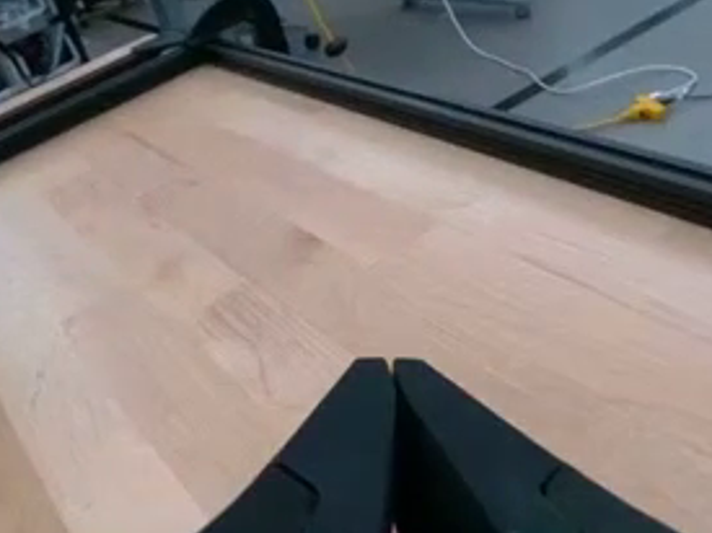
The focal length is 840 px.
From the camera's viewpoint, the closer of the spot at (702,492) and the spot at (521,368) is the spot at (702,492).
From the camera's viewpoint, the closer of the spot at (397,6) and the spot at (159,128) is the spot at (159,128).
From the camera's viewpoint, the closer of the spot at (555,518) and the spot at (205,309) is the spot at (555,518).
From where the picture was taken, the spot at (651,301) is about 358 millimetres away.
